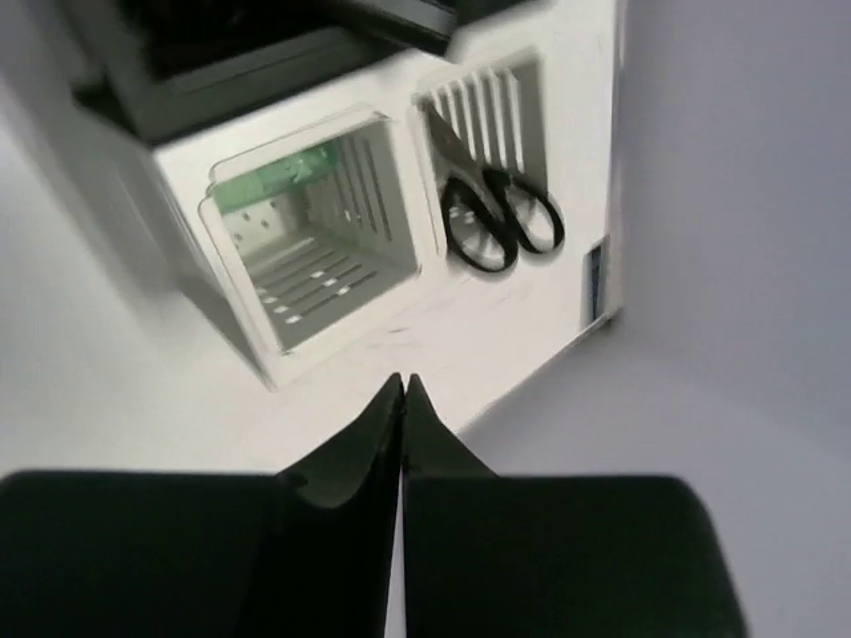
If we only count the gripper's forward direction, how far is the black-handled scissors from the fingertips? approx. 135 mm
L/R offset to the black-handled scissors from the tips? right by 37 mm
